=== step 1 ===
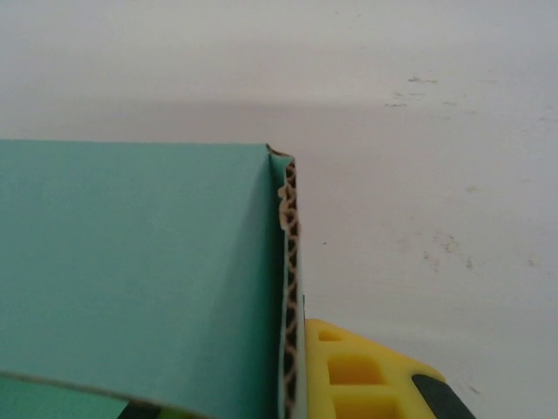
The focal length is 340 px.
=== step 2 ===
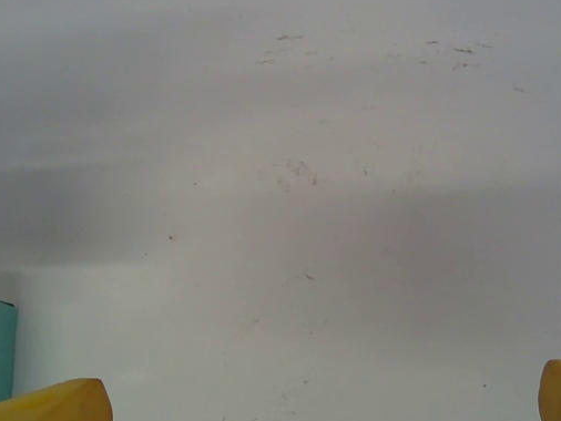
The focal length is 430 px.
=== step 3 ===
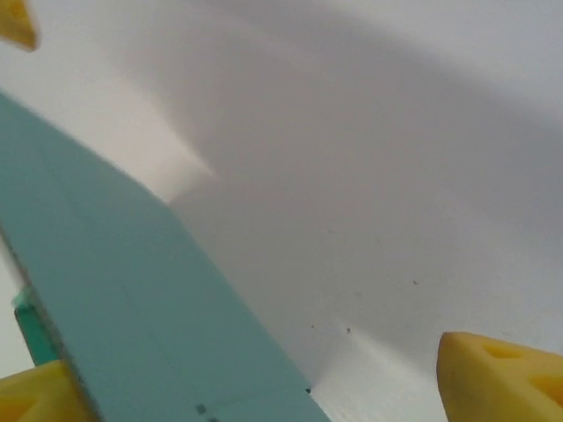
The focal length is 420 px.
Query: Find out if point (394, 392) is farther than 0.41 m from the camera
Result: Nope
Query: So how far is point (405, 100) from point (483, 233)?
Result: Looks like 0.091 m.
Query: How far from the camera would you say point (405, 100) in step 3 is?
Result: It's roughly 0.255 m from the lens.
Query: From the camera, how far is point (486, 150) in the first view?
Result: It's 0.234 m away.
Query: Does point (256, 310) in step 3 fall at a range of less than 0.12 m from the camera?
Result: Nope
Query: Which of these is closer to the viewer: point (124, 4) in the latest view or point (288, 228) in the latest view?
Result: Point (288, 228) in the latest view sits closer.
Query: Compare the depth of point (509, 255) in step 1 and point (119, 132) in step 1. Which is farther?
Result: Point (119, 132) in step 1.
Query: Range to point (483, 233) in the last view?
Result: Somewhere near 0.222 m.
